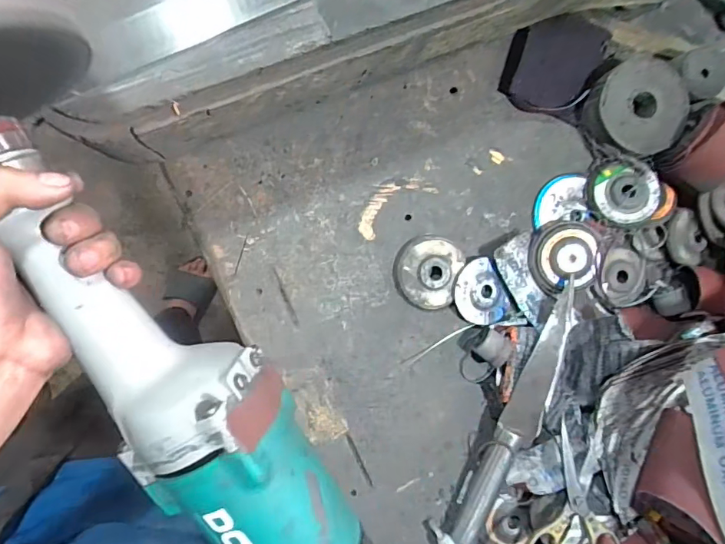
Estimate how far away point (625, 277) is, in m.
0.565
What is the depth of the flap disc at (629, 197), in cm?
56.0
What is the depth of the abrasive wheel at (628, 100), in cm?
55.0
